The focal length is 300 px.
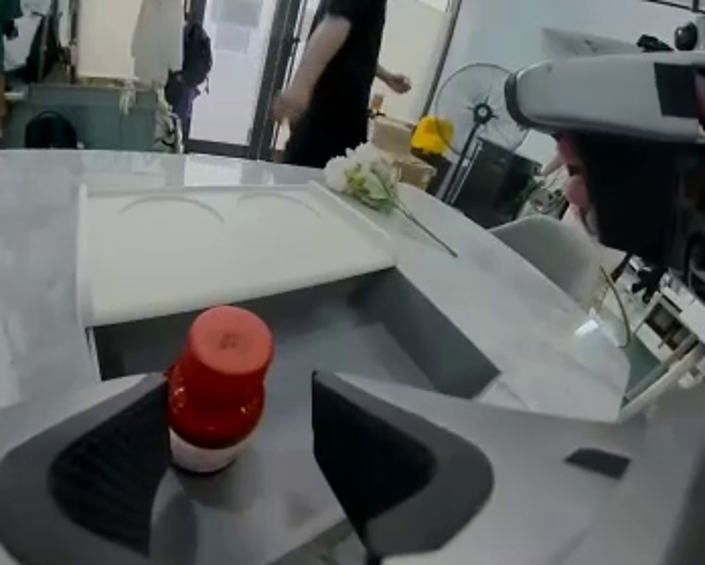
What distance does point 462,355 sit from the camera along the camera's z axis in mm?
250

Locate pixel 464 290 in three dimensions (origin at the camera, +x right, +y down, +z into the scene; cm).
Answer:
(15.5, 1.3, 44.2)

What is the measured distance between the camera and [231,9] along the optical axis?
173.5 centimetres

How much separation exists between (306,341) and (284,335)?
0.74 inches

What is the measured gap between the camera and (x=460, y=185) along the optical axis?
326.4 centimetres

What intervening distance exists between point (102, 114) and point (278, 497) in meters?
2.198

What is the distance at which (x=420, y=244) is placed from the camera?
20.45 inches

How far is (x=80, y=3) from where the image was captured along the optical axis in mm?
1048

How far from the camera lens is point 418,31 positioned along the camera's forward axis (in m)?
2.652

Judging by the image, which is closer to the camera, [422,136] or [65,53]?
[65,53]

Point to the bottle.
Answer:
(215, 379)

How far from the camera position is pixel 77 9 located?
1052 millimetres

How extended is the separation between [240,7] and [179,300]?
2.843 meters

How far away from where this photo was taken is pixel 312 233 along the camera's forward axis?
260 mm

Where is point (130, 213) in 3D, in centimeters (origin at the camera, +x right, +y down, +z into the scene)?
(-16.3, -4.8, 18.3)

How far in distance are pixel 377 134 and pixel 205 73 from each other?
1.553 metres

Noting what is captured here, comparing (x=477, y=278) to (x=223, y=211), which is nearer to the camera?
(x=223, y=211)

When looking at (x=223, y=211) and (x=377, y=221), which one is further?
(x=377, y=221)
